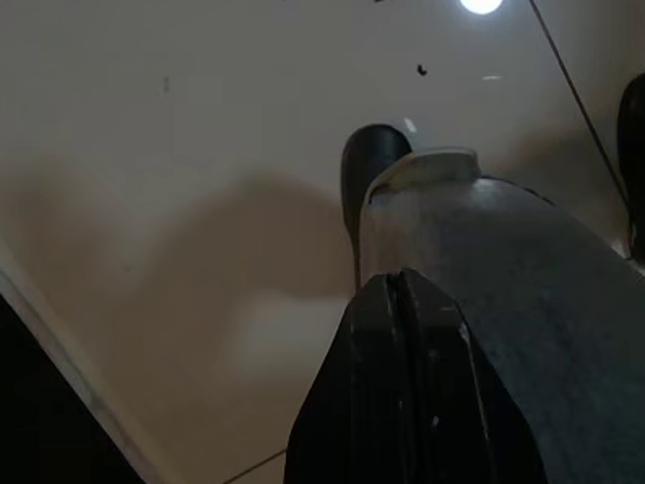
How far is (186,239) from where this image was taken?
62.3cm

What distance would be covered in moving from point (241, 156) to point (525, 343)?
506 mm

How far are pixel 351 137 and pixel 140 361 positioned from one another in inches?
11.52

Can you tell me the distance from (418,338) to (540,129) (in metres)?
0.563

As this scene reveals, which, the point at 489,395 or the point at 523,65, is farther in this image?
the point at 523,65

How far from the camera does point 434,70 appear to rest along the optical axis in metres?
0.591

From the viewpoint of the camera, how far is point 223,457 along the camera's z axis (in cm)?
67.0

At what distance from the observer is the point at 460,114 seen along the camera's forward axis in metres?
0.600

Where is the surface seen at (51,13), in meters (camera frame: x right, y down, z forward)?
(-0.232, -0.196, 0.580)

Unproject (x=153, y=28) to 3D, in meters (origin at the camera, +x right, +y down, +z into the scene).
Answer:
(-0.146, -0.185, 0.583)

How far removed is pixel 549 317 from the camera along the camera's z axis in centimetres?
13.7

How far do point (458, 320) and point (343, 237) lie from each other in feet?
1.747

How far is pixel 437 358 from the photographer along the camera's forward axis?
0.268 ft

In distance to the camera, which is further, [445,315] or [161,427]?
[161,427]

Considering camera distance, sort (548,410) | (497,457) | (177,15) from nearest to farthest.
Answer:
(497,457)
(548,410)
(177,15)

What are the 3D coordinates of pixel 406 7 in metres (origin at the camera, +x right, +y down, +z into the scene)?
(0.075, -0.206, 0.579)

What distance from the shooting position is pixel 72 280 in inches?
24.83

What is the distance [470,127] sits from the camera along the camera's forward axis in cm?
60.2

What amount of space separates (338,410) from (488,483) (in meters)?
0.019

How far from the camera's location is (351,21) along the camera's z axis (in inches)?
22.90

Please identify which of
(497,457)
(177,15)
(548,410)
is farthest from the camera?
(177,15)

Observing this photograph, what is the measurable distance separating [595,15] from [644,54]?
0.190ft

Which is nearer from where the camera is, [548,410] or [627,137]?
[548,410]
